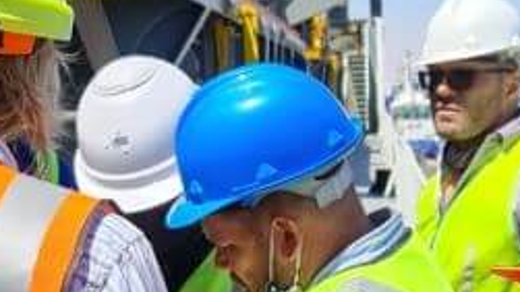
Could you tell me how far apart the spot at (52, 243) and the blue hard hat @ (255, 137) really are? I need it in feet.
2.2
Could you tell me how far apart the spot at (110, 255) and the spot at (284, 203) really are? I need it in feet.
2.3
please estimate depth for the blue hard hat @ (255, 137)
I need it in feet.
7.2
